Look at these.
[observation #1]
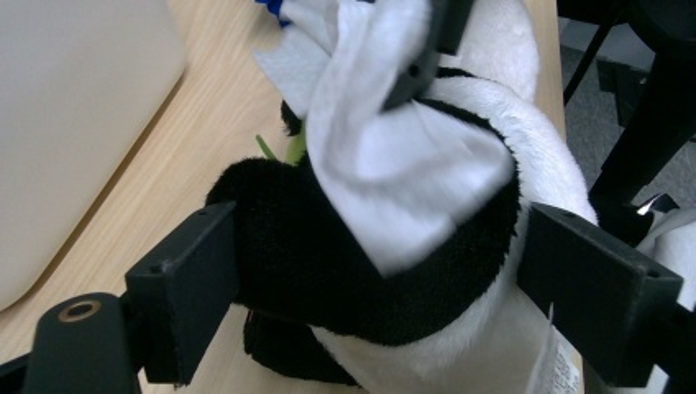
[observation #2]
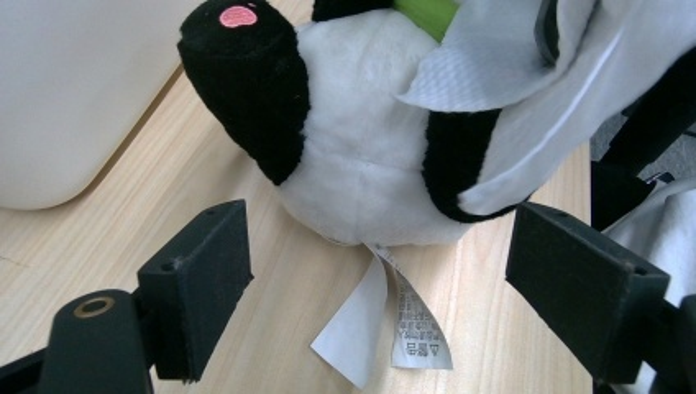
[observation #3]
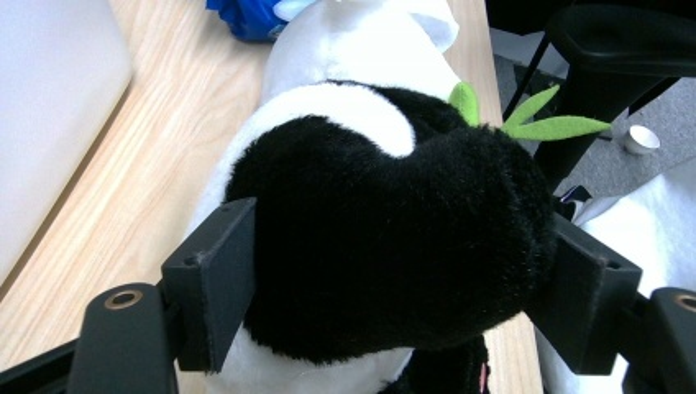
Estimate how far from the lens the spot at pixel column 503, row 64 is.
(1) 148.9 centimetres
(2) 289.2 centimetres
(1)
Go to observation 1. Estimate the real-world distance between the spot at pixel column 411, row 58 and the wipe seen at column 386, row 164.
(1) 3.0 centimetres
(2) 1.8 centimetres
(1)
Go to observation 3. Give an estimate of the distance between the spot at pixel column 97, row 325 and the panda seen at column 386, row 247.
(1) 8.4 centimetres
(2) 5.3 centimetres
(2)
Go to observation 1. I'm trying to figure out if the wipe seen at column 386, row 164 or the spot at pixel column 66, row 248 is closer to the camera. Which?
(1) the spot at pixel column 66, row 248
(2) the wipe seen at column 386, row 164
(2)
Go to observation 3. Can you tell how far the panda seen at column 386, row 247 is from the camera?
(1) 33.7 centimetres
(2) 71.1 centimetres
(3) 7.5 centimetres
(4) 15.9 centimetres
(3)
